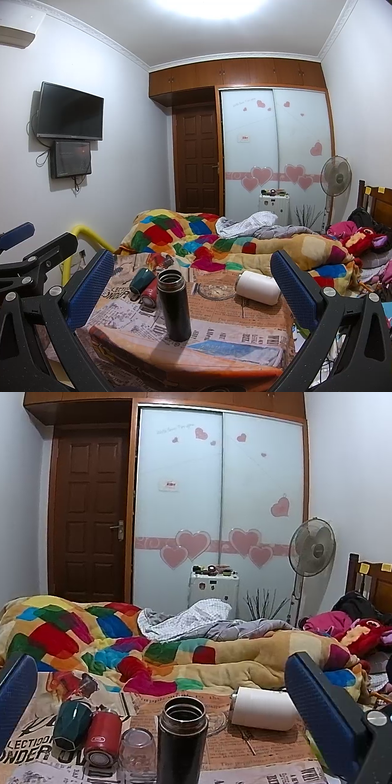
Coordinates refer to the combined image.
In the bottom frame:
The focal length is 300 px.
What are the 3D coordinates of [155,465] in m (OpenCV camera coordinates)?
(-0.311, -0.985, 2.253)

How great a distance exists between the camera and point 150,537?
236.9cm

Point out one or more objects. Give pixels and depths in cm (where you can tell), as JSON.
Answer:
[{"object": "white cup", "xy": [264, 707], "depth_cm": 55.6}, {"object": "dark green cup", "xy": [70, 723], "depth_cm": 47.6}, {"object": "clear glass cup", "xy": [136, 752]}, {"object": "red cup", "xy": [102, 740], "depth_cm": 44.5}, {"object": "table", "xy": [258, 781], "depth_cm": 43.7}, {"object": "black flask", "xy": [179, 754], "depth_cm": 32.9}]

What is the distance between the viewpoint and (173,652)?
3.530ft

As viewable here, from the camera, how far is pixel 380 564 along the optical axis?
1.490m

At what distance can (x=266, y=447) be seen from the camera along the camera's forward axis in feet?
7.634

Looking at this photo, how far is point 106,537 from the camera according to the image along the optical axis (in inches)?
113.36

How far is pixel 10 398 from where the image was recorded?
164.3 centimetres

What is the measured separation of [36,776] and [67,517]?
9.252 ft

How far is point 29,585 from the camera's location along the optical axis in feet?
8.361

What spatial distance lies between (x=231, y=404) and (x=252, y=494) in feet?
2.654

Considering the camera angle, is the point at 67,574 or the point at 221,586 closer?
the point at 221,586

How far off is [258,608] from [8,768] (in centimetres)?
232.7

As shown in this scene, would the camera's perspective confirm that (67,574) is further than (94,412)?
Yes

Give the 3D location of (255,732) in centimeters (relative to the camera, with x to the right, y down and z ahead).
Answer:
(13.3, 30.6, 56.8)

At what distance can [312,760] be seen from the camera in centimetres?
47.7

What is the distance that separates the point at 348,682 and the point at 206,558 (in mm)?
1734

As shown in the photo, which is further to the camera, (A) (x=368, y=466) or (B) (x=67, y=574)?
(B) (x=67, y=574)
